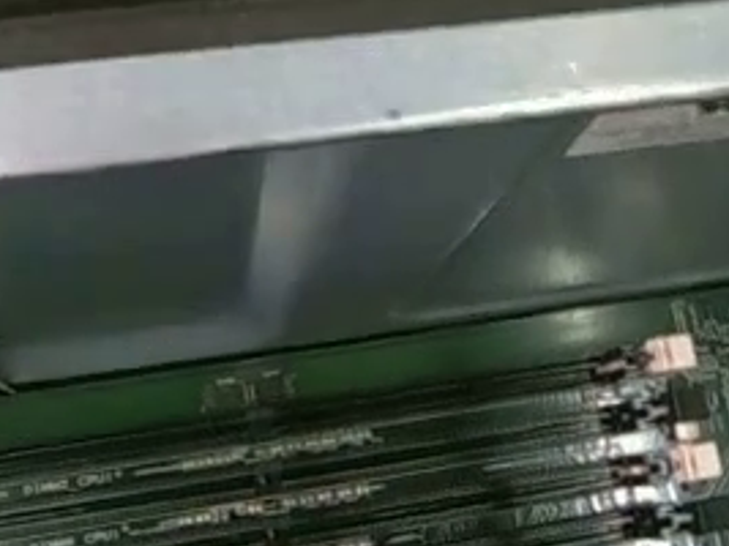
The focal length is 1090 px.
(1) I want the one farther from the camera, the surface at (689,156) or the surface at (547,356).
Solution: The surface at (547,356).
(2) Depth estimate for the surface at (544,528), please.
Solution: 213 mm.
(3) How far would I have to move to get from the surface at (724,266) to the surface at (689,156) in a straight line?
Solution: 95 mm.
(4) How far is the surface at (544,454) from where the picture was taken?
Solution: 216 mm.
